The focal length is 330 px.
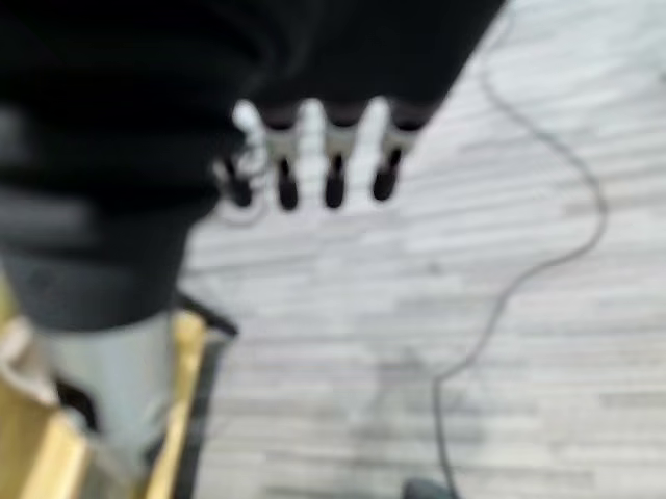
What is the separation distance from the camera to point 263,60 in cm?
6.7

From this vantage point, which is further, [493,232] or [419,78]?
[493,232]

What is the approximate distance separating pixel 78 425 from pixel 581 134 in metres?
1.04

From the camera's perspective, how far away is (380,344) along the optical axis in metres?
0.66

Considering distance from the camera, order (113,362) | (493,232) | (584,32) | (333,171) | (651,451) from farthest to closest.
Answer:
(584,32) > (493,232) > (651,451) > (113,362) > (333,171)

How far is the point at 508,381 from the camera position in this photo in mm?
574

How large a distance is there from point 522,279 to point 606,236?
0.602 ft

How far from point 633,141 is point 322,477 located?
0.96 m

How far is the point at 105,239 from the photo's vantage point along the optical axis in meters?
0.07

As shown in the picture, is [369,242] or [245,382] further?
[369,242]

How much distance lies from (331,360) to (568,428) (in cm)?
40.3

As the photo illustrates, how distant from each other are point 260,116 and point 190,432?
692 millimetres

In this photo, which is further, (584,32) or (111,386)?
(584,32)

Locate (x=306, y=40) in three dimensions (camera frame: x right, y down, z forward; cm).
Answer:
(-0.2, -4.9, 7.1)

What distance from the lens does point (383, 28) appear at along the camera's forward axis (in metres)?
0.08

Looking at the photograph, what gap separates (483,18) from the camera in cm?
7.8

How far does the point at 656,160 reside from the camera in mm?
691

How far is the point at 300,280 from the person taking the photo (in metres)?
0.79

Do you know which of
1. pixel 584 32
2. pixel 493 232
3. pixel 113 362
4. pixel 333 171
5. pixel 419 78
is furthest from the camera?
pixel 584 32

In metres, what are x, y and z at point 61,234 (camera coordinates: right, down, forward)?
(-0.054, -0.007, 0.070)

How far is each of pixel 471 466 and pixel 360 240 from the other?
0.49 m

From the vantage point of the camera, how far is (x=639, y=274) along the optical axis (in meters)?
0.60

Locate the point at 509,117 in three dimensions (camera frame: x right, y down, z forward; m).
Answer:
(0.498, -0.382, 0.854)
